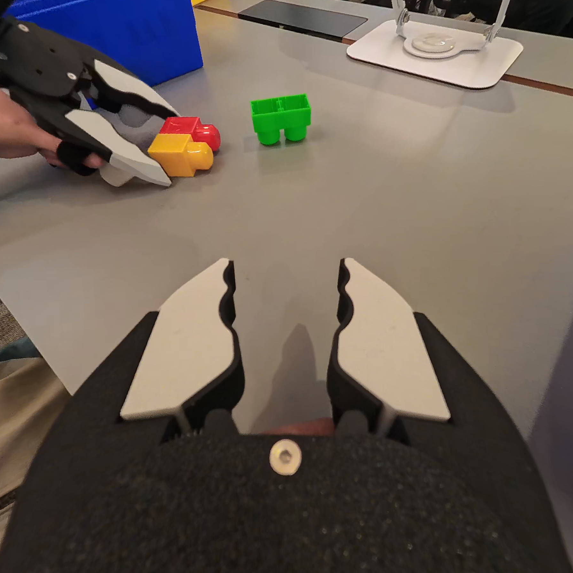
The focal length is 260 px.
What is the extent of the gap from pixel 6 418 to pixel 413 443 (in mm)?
301

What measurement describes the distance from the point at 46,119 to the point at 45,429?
9.80 inches

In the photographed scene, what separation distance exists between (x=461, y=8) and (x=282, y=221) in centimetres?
174.6

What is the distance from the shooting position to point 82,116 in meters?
0.225

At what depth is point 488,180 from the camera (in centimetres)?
25.3

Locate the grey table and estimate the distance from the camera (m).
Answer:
(380, 205), 0.247 m

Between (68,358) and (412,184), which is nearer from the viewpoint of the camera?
(68,358)

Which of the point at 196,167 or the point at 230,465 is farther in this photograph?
the point at 196,167

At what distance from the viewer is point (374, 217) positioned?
241mm

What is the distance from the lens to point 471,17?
124.3cm

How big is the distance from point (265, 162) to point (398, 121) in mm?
175

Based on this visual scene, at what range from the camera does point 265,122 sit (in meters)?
0.273

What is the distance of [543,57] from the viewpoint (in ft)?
1.169

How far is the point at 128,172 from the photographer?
25.5cm

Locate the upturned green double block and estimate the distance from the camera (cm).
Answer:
[280,117], 27.0 cm

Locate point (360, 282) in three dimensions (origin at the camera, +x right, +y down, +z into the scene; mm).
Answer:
(31, -3, 106)

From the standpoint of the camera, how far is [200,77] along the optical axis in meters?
0.396

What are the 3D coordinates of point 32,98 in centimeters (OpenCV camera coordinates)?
(-20.3, -15.2, 20.4)

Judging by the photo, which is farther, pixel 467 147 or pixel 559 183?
pixel 467 147
